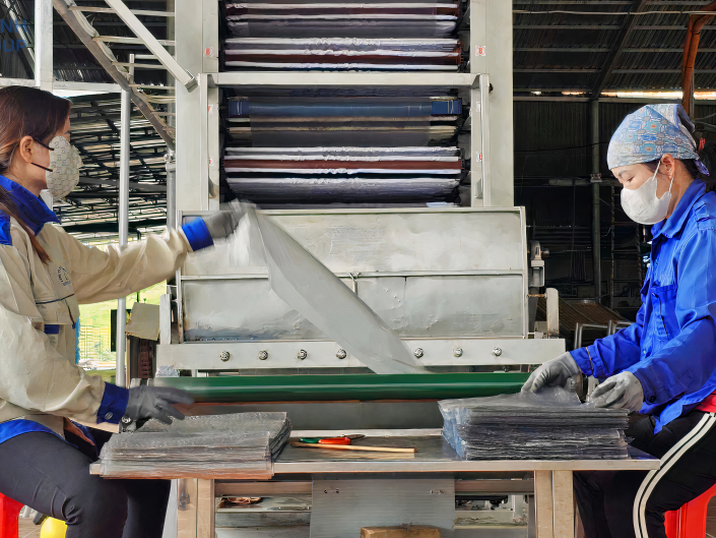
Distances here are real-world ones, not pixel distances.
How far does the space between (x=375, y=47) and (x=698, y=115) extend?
14.4 metres

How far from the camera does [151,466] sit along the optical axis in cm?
144

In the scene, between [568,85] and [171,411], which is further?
[568,85]

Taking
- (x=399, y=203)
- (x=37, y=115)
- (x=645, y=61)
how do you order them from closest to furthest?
(x=37, y=115)
(x=399, y=203)
(x=645, y=61)

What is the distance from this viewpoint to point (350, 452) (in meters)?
1.71

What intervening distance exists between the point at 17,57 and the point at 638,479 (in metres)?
12.6

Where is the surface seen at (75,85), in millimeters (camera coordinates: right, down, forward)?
(-2230, -1444, 5686)

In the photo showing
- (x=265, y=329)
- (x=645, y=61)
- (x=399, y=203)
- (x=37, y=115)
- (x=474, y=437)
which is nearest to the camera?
(x=474, y=437)

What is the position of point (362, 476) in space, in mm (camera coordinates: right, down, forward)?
(13, 725, 2559)

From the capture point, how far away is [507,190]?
334 cm

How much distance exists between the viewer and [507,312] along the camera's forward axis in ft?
9.79

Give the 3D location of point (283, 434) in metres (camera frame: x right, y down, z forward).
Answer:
(-0.17, 0.39, 1.70)

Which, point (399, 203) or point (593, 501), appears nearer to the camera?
point (593, 501)

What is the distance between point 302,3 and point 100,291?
176 cm

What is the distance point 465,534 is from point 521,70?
42.6 feet

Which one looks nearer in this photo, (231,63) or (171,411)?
(171,411)

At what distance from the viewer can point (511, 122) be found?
3456mm

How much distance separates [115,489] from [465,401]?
853mm

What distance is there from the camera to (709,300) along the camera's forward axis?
5.94 ft

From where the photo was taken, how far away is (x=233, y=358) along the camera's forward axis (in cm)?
283

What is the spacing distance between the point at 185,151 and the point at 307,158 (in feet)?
1.77

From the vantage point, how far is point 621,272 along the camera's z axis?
16.2 metres

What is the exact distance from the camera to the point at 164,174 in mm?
14243
